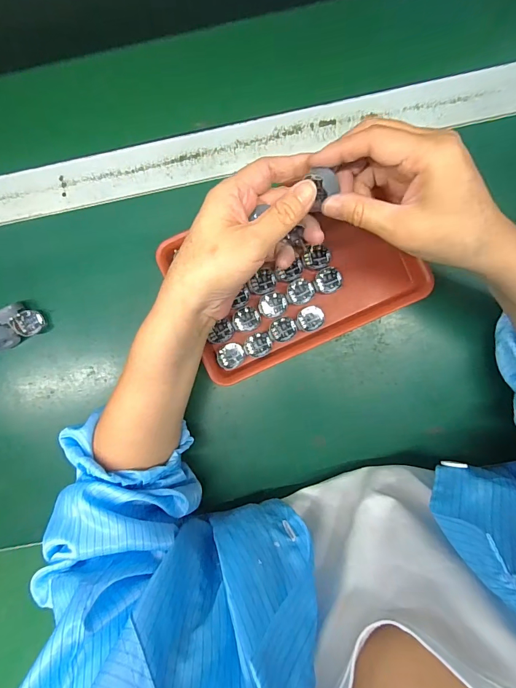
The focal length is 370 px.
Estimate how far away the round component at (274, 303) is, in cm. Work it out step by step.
Opposite edges: (258, 305), (287, 305)
True size ~ 3.0 cm
Size in pixels = 287 - 258 = 29 px
Depth = focal length * true size / size in pixels = 370 * 3.0 / 29 = 38.3 cm
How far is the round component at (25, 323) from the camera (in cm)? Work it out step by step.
Opposite edges: (9, 323), (47, 323)
True size ~ 4.0 cm
Size in pixels = 47 - 9 = 38 px
Depth = focal length * true size / size in pixels = 370 * 4.0 / 38 = 38.9 cm
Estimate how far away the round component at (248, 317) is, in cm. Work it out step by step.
Opposite edges: (232, 319), (261, 319)
True size ~ 2.9 cm
Size in pixels = 261 - 232 = 29 px
Depth = focal length * true size / size in pixels = 370 * 2.9 / 29 = 37.0 cm
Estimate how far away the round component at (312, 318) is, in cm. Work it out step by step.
Opposite edges: (295, 320), (325, 319)
True size ~ 2.9 cm
Size in pixels = sqrt((325 - 295)**2 + (320 - 319)**2) = 30 px
Depth = focal length * true size / size in pixels = 370 * 2.9 / 30 = 35.8 cm
